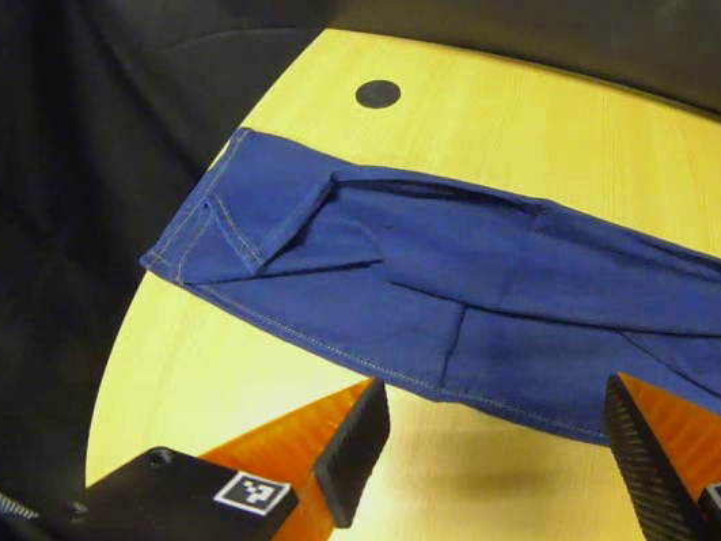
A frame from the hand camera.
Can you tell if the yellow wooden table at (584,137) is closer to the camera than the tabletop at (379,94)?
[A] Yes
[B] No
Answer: [A] Yes
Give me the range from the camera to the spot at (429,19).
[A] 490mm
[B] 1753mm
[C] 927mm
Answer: [A] 490mm
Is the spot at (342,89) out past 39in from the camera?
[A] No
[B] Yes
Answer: [A] No
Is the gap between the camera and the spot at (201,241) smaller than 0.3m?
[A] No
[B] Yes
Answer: [A] No
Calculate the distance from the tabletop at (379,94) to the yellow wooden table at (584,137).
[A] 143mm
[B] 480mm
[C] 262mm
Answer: [C] 262mm
